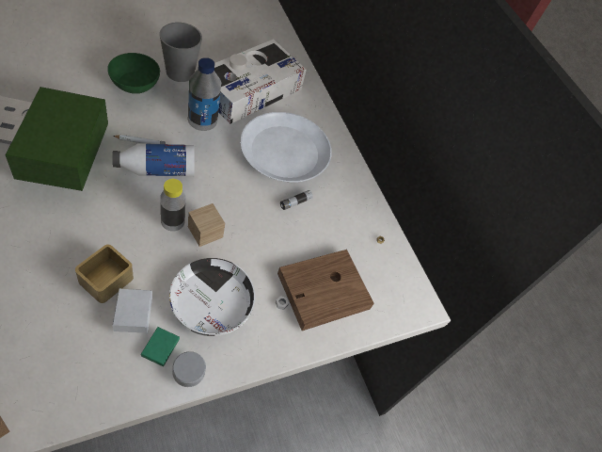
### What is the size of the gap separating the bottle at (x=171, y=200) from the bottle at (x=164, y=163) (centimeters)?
6.7

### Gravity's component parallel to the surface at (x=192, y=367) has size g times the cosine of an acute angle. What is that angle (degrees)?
90

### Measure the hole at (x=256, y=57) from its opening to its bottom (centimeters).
1.0

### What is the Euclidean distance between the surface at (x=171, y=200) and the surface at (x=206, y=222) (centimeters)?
7.3

